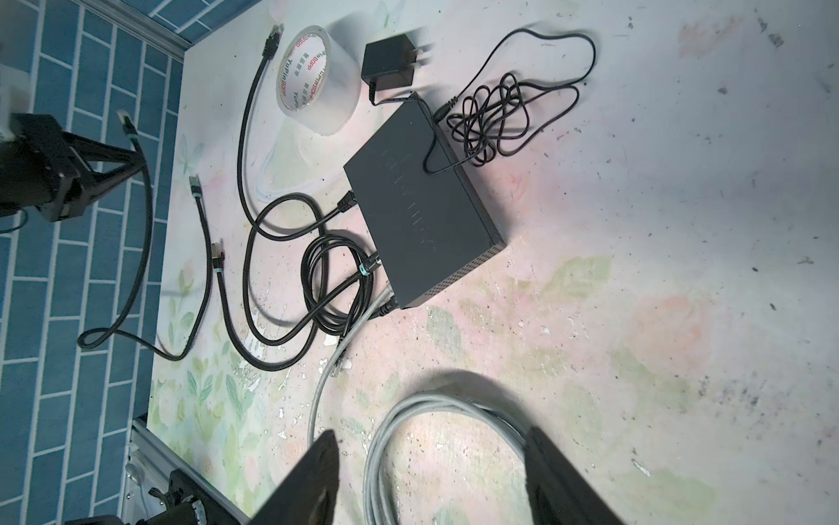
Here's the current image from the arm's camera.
Q: If the hand keeps moving straight where it points, how far until the fingertips are level with the switch seen at <422, 204>?
A: 0.196 m
Q: Compute the x-y correction (end-effector frame, no approach) needed to point the gripper at the switch seen at <422, 204>.
A: 0.001 m left / 0.022 m up
